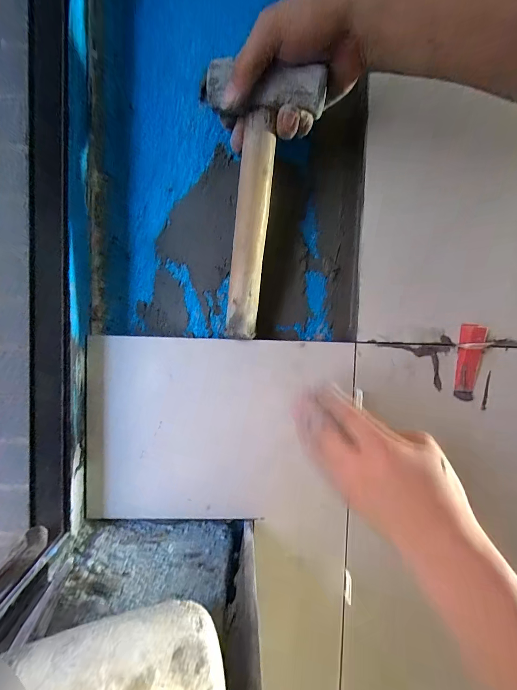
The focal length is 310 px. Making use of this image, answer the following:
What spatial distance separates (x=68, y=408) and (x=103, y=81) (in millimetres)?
330

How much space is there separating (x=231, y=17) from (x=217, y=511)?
0.487m

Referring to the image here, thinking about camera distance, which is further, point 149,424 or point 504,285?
point 504,285

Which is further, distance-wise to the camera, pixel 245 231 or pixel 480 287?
pixel 480 287

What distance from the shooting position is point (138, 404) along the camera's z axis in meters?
0.324

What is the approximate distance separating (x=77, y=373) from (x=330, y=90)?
14.01 inches

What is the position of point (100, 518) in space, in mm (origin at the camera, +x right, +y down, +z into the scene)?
(-165, 182, 330)

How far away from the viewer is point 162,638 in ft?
0.488

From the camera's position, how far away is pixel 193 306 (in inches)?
13.63

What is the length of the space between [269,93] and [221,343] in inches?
8.87

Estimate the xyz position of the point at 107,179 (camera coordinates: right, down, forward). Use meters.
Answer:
(-0.159, -0.174, 0.330)

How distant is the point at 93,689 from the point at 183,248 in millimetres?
325

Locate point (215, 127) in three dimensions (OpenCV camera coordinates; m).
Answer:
(-0.046, -0.230, 0.334)

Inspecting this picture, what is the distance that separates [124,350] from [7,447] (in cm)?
16.2

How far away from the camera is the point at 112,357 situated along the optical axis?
1.051 ft

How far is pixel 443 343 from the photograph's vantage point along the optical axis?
346 mm

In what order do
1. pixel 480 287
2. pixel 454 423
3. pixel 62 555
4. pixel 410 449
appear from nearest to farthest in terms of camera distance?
pixel 410 449
pixel 62 555
pixel 454 423
pixel 480 287

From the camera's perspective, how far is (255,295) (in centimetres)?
31.7

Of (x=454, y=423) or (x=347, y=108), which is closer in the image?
(x=347, y=108)

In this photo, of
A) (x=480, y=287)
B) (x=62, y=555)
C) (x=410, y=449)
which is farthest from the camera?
(x=480, y=287)

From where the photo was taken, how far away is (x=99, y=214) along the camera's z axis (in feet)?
1.078

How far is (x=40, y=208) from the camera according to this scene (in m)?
0.308

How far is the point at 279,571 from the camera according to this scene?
343 millimetres
